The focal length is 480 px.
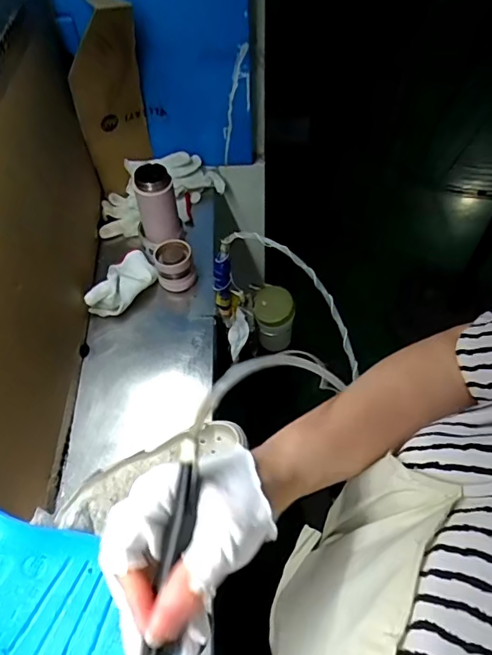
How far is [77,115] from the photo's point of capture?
85.2 centimetres

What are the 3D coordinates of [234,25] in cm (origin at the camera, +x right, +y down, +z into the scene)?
(-1.9, -51.9, 82.5)

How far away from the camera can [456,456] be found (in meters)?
0.256

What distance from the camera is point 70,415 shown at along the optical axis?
72.7 centimetres

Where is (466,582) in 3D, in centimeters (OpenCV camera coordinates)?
(9.7, 11.2, 21.1)

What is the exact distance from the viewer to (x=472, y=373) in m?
0.338

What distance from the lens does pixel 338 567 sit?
30.4 centimetres

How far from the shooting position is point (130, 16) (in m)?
0.689

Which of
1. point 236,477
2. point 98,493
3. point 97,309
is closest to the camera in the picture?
point 236,477

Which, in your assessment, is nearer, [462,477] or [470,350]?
[462,477]

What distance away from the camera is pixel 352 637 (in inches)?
9.55

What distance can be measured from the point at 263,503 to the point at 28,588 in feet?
0.545

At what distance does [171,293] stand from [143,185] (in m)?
0.194

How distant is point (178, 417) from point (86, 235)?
0.391 meters

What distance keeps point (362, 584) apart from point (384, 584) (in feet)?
0.060

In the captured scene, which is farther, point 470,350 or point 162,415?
point 162,415

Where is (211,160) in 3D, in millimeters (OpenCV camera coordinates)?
(-75, -358, 1029)

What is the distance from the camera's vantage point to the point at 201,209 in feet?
3.298

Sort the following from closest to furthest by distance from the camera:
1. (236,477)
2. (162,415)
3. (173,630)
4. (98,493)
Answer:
(173,630), (236,477), (98,493), (162,415)

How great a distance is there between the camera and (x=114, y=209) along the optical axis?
98.7 centimetres

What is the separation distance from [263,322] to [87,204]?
0.395 meters

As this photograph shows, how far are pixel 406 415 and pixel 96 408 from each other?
0.528 meters

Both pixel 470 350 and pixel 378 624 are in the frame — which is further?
pixel 470 350
